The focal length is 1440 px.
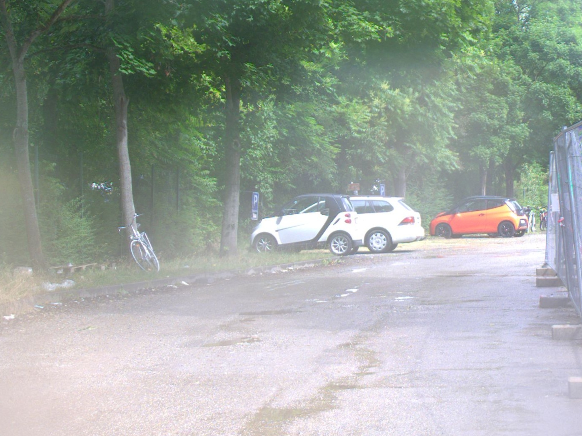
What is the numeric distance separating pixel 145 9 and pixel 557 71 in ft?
146

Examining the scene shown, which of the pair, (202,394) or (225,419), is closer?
(225,419)

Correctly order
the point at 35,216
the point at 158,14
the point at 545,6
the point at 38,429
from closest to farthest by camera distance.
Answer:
the point at 38,429
the point at 35,216
the point at 158,14
the point at 545,6

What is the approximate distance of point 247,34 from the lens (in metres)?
27.0

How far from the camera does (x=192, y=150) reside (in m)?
36.8

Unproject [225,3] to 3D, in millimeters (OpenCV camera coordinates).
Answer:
(-1072, -3478, 23519)

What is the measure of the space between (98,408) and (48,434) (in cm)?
106

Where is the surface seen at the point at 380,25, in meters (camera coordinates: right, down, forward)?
(1.64, -3.48, 26.22)

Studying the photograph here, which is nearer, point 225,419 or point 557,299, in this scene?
point 225,419

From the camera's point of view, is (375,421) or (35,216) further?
(35,216)

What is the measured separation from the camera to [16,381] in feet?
38.7

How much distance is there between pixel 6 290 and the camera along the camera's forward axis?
1750 cm

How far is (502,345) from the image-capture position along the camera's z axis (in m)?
13.6

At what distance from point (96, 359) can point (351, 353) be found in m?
2.35

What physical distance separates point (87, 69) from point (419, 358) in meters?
14.9

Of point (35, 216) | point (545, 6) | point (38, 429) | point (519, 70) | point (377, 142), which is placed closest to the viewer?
point (38, 429)

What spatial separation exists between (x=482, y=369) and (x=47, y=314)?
7074 mm

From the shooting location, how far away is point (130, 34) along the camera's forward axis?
76.3 feet

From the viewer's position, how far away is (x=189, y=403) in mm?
10620

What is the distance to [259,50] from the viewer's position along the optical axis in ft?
91.6

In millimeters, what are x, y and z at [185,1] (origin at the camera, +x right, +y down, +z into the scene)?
(-1602, -3255, 21785)

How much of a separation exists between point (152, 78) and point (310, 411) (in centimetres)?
1581

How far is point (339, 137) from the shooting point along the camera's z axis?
4090cm
